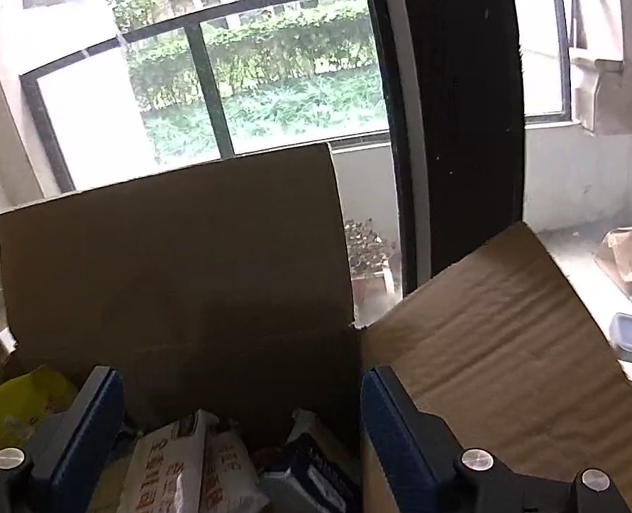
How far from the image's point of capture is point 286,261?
0.266m

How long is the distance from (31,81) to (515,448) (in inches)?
77.73

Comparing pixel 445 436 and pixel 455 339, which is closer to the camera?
pixel 445 436

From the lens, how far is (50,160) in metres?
1.625

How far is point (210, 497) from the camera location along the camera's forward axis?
19.9 cm

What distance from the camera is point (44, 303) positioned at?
0.916 feet

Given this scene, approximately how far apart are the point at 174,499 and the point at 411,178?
0.234 m

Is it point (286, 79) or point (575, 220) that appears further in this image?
point (575, 220)

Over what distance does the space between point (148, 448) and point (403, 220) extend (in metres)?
0.224

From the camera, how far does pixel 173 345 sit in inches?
10.88

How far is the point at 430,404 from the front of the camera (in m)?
0.181

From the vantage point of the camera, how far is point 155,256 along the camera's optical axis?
0.890 feet

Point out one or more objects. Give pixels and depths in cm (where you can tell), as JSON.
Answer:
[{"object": "tall window", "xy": [249, 42]}, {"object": "railed balcony", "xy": [206, 27], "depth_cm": 145.0}]

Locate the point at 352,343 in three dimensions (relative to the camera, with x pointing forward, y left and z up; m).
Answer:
(0.270, -0.023, -0.054)

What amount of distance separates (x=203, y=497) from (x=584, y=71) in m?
2.003

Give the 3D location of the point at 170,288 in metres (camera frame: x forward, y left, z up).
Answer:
(0.272, 0.094, -0.021)

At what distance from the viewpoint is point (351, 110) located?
168.3 cm

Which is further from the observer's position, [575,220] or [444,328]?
[575,220]
